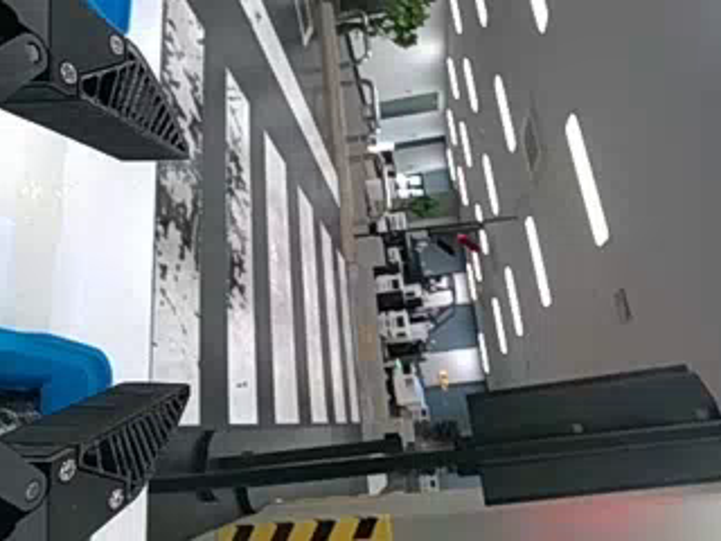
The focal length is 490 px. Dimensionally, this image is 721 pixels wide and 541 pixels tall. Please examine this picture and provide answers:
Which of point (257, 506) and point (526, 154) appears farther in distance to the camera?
point (526, 154)

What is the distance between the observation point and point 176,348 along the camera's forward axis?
84.42 inches

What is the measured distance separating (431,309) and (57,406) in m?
8.285

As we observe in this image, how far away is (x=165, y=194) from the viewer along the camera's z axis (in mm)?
2246

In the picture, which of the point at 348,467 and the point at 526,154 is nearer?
the point at 348,467

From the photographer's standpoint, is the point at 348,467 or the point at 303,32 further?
the point at 303,32

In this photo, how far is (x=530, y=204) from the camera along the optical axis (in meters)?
6.083

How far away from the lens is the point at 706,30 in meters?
2.761

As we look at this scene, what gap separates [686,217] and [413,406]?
212.32 inches

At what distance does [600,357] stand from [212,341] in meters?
3.584

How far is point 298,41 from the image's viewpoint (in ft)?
19.217

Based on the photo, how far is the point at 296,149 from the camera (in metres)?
4.986

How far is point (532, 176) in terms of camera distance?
581.2cm

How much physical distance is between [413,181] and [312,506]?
21.157ft

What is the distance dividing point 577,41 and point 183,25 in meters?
3.514

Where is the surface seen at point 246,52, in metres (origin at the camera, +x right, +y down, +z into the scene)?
(-0.884, -1.691, 3.765)

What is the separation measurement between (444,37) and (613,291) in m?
5.573

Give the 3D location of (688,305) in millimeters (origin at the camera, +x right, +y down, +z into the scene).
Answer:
(2092, 223, 3118)

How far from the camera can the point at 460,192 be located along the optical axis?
812.4 centimetres

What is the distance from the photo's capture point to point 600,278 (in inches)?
172.03

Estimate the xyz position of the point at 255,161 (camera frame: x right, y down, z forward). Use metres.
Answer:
(-0.785, -0.820, 3.651)

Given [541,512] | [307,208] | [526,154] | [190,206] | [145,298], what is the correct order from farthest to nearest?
[526,154] > [307,208] > [190,206] > [541,512] > [145,298]

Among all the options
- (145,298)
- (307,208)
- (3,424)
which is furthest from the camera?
(307,208)
